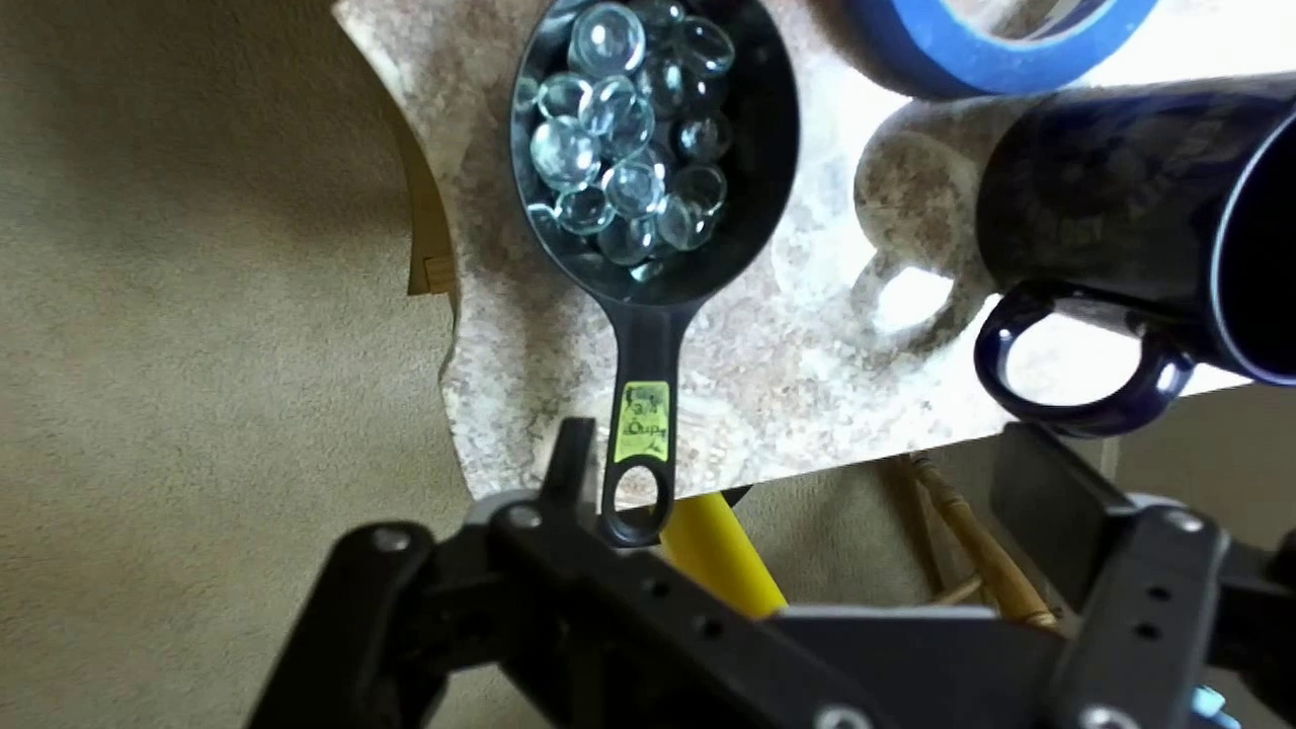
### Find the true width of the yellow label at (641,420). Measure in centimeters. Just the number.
1.6

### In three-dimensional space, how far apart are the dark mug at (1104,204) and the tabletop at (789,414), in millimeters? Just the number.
122

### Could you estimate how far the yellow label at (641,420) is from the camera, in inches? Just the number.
8.9

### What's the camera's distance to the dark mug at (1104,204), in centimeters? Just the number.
21.5

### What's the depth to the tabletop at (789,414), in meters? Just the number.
0.280

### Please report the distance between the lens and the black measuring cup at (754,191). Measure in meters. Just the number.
0.229

